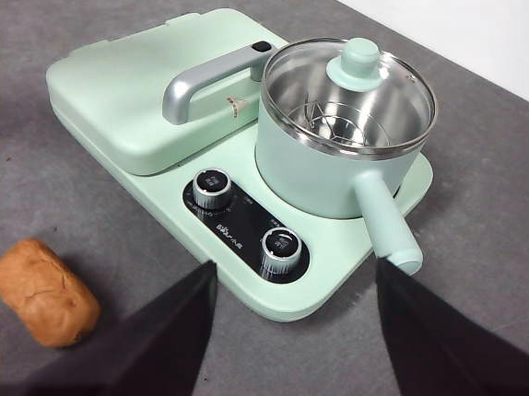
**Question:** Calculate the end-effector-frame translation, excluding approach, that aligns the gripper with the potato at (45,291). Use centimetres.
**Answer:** left: 18.2; down: 11.7

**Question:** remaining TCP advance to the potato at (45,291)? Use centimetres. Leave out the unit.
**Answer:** 14.8

